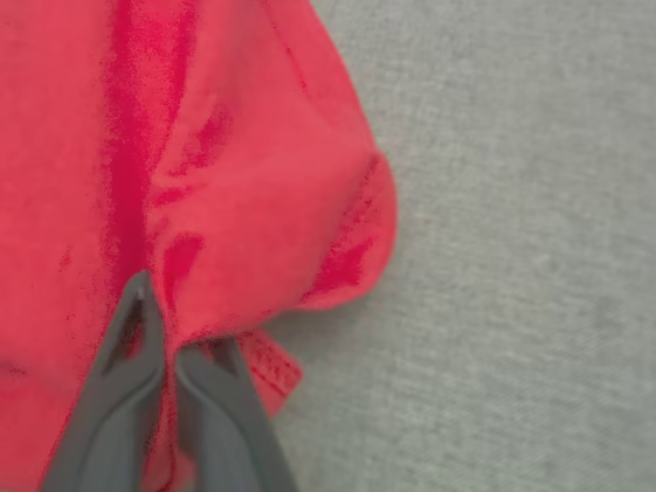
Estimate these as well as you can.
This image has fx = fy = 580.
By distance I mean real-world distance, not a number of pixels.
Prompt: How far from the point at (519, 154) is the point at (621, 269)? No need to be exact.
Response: Approximately 4 cm

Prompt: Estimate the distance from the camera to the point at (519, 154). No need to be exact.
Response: Approximately 17 cm

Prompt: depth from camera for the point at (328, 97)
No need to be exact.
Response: Approximately 17 cm

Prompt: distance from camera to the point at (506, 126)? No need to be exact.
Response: Approximately 18 cm

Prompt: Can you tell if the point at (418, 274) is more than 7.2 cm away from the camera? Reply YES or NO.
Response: YES

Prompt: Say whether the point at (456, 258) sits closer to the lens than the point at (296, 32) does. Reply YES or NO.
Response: YES

